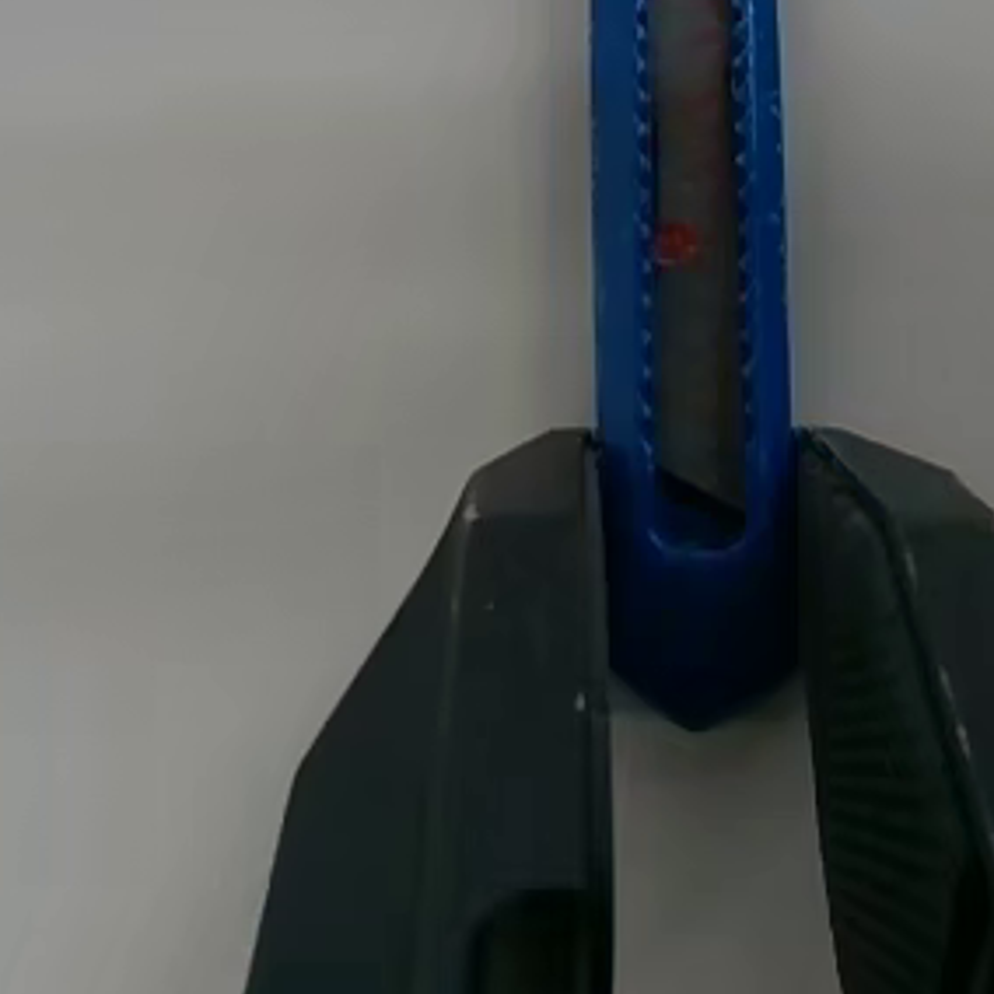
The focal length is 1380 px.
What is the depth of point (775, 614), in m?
0.093
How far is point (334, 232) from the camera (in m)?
0.111
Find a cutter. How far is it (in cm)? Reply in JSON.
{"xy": [691, 176], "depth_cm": 10.5}
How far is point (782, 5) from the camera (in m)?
0.111
